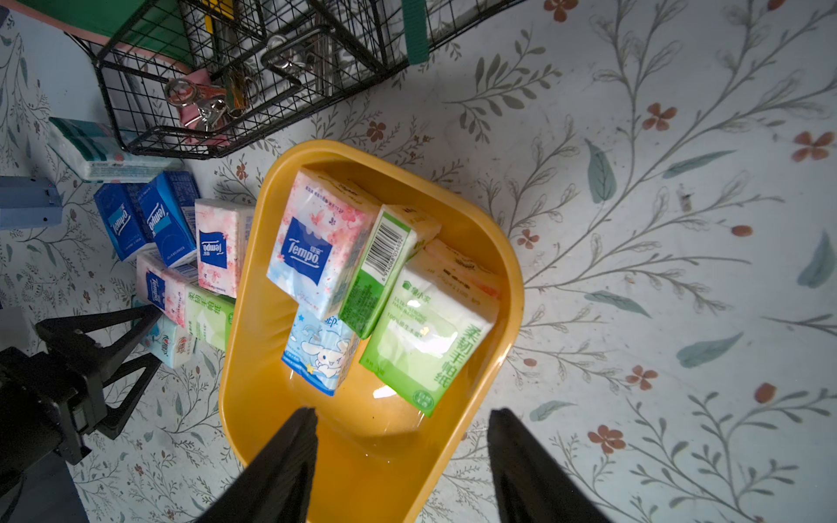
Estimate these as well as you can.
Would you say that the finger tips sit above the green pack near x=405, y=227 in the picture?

No.

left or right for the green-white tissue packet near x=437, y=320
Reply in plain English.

Should be right.

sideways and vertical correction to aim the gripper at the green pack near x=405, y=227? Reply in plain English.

I'd say 0 cm left and 3 cm up.

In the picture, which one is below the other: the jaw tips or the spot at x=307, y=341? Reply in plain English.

In the picture, the jaw tips are below the spot at x=307, y=341.

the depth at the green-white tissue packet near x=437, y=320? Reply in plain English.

I'd say 15 cm.

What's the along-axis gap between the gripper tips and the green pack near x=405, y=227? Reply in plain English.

9 cm or so.

